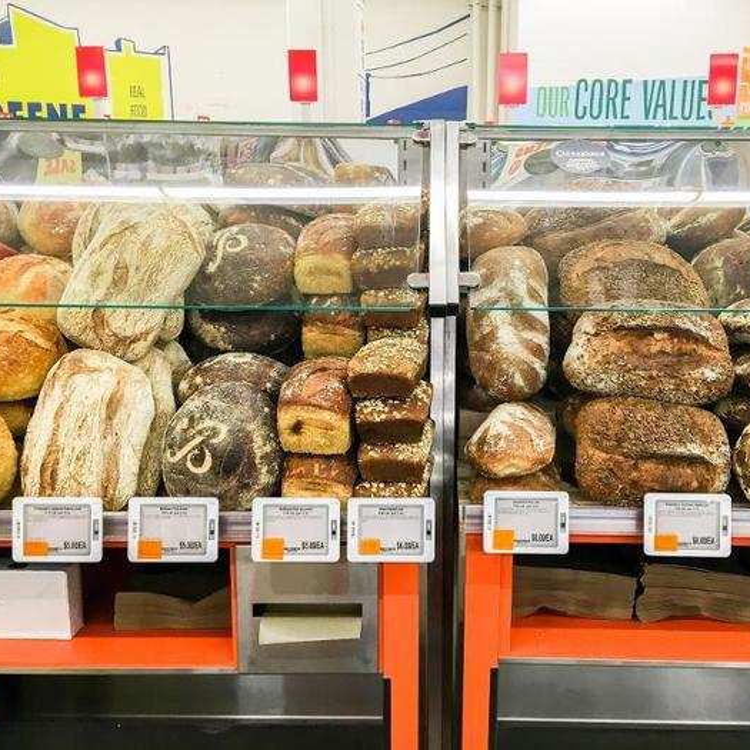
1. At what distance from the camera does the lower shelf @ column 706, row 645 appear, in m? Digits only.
1.417
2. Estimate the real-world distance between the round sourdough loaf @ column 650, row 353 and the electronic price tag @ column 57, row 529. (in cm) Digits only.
83.7
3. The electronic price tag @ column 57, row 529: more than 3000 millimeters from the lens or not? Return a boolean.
False
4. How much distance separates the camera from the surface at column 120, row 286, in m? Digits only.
1.403
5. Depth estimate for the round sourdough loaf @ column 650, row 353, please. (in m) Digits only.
1.373
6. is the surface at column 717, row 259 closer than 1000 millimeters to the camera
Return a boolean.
False
